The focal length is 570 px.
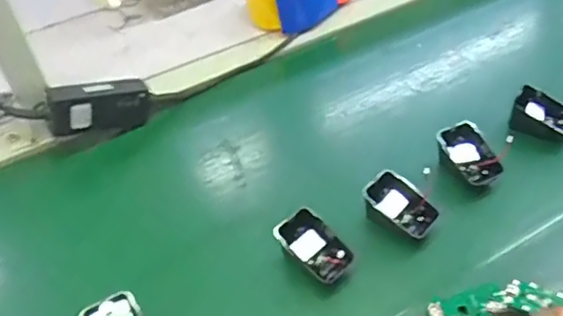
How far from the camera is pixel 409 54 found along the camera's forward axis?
784 millimetres

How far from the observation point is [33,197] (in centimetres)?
66.3

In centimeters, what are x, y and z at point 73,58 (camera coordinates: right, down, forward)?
(-29.6, -14.1, 81.3)

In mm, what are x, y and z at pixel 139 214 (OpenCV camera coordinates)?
(-169, 67, 683)

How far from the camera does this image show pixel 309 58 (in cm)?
82.5

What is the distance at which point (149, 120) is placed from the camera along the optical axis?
69.7cm

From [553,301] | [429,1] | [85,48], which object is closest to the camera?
[553,301]

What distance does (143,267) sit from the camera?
2.230ft

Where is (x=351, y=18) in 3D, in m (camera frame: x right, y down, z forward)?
(0.109, -0.217, 0.888)

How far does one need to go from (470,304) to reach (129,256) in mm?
394

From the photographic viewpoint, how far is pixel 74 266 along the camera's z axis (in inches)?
26.10

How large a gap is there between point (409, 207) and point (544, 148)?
0.611ft

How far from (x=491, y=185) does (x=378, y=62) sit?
0.280 metres

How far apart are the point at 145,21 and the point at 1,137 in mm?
307

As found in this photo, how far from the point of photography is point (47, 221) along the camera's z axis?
2.183ft

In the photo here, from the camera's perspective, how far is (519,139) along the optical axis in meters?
0.635

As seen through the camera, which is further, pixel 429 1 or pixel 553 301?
pixel 429 1

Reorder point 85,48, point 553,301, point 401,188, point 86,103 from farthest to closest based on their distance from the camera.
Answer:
point 85,48 > point 86,103 > point 401,188 > point 553,301

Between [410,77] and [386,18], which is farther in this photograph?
[386,18]

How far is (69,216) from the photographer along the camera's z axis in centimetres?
66.8

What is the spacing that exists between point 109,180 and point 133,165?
0.033m

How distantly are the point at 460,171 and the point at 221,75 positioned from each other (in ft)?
1.097
